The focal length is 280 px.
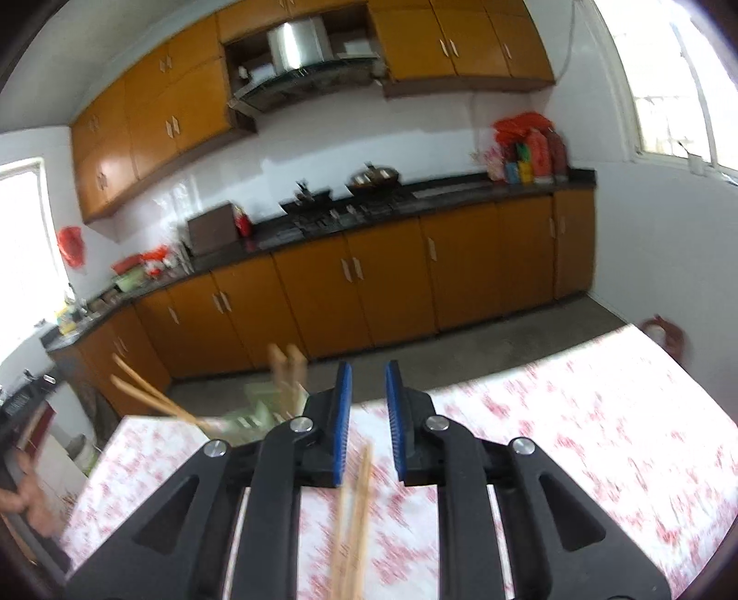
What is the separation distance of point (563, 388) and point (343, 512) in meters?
0.37

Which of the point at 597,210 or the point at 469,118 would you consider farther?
the point at 469,118

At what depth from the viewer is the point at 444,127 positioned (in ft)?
5.24

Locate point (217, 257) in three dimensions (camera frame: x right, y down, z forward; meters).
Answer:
(-0.895, -0.262, 1.515)

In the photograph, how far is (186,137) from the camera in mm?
1222

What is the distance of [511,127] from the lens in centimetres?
144.0

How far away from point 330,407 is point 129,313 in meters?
2.04

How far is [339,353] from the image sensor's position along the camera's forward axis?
1624 mm

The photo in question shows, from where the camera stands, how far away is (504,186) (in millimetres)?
1469

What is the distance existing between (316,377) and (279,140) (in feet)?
5.04

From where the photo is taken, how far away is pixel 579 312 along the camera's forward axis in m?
1.44

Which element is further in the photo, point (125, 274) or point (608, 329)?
point (125, 274)

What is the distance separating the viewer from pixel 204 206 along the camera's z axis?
1757mm

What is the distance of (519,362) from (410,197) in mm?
1131

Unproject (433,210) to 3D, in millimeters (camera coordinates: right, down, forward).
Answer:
(315, -434, 1290)

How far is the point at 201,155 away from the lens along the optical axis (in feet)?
5.00

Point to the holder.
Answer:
(257, 406)

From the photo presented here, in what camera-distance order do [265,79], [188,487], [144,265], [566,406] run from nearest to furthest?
[188,487] → [566,406] → [265,79] → [144,265]
